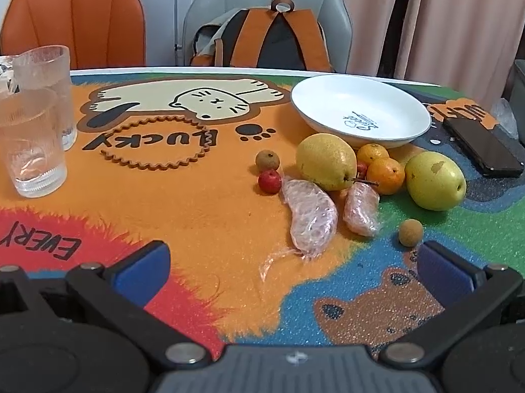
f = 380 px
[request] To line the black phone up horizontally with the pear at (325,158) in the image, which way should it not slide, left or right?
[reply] Right
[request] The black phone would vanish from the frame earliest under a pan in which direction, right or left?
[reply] Left
